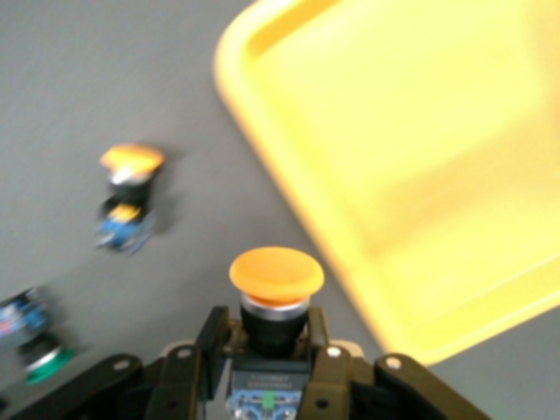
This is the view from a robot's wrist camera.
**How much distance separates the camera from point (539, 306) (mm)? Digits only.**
300

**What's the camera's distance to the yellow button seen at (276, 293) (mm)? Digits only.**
124

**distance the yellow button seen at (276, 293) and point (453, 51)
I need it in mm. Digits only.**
238

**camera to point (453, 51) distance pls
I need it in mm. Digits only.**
253

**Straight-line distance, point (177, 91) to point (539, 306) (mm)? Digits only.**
361

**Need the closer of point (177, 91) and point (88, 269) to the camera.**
point (177, 91)

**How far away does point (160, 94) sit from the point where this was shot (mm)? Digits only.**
260

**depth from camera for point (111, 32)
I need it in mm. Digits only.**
245

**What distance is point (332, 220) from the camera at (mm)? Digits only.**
275

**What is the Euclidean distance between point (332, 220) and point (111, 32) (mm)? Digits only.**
217

